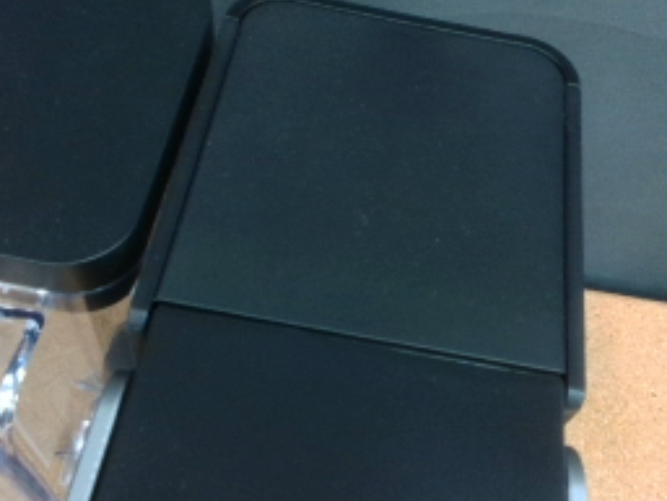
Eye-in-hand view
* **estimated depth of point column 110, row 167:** 22.6cm
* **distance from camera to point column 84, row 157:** 22.7cm
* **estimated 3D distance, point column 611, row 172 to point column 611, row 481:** 20.2cm
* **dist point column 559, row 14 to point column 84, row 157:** 30.9cm
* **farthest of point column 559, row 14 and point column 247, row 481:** point column 559, row 14
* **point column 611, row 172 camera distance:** 52.4cm
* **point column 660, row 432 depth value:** 53.0cm
